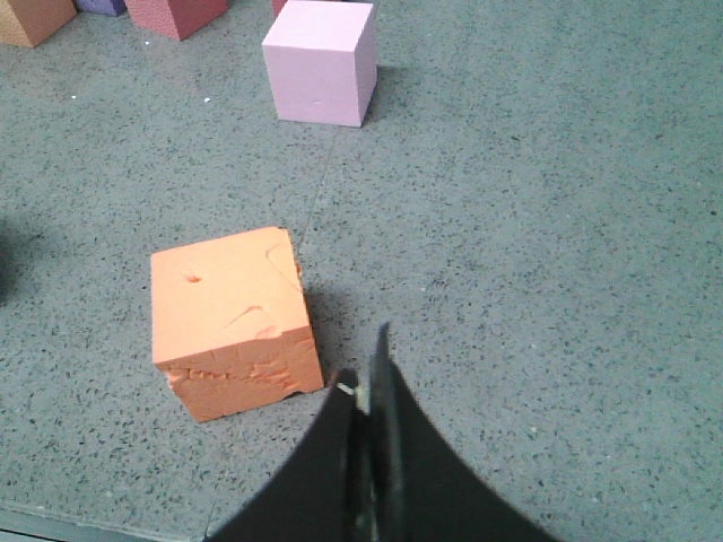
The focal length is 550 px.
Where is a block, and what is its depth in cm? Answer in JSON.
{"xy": [234, 350], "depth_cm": 22.8}
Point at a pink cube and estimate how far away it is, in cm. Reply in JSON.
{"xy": [174, 19], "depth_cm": 47.4}
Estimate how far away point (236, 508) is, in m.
0.242
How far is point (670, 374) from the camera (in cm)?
26.9
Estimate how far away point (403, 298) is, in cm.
30.5
